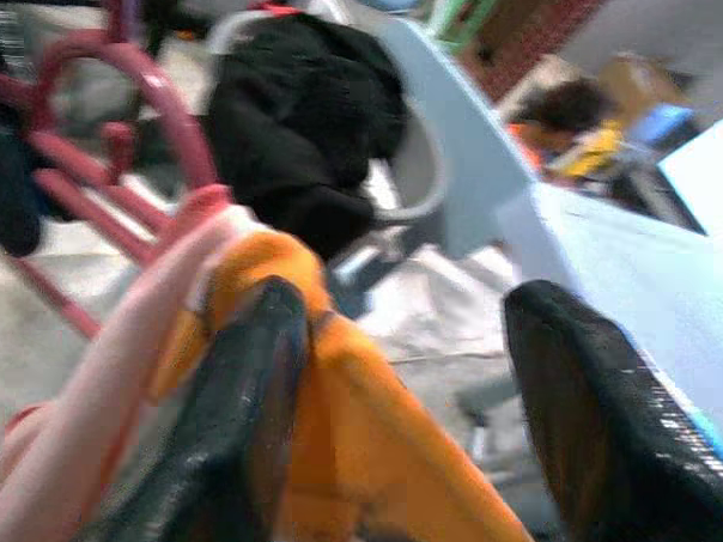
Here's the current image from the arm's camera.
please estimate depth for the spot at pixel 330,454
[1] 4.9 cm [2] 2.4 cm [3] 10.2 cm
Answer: [3] 10.2 cm
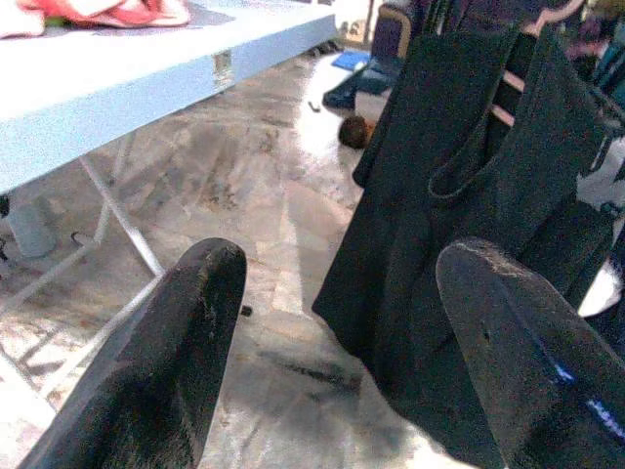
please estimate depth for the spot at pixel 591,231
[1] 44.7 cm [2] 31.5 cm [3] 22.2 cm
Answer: [1] 44.7 cm
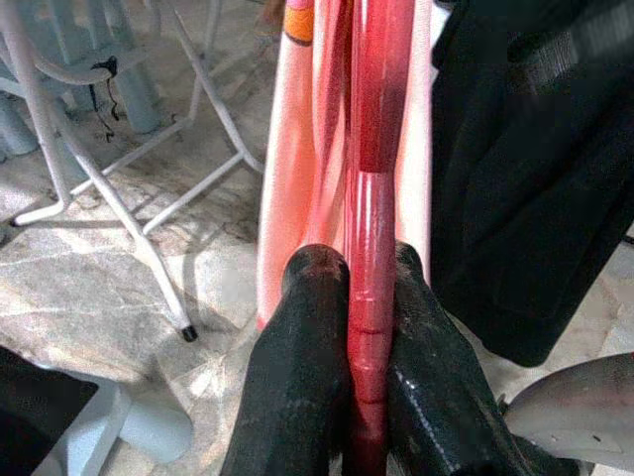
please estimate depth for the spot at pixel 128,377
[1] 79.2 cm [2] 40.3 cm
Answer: [1] 79.2 cm
